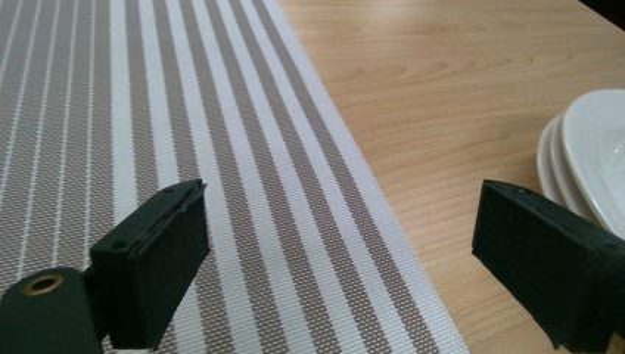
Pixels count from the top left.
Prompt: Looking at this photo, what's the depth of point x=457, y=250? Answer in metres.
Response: about 0.184 m

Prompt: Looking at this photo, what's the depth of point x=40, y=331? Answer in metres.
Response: about 0.048 m

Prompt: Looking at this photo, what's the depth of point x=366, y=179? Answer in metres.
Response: about 0.203 m

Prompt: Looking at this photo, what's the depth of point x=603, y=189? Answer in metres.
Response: about 0.163 m

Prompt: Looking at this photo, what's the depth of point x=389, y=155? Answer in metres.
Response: about 0.219 m

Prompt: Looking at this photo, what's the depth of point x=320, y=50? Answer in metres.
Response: about 0.279 m

